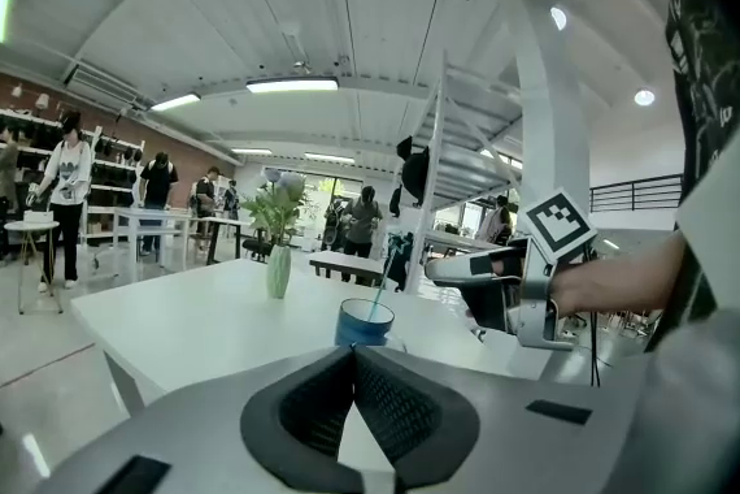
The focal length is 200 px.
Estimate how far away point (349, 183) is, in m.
5.000
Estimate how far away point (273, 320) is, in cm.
37.9
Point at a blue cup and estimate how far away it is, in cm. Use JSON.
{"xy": [364, 328], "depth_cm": 24.2}
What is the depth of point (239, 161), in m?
4.945
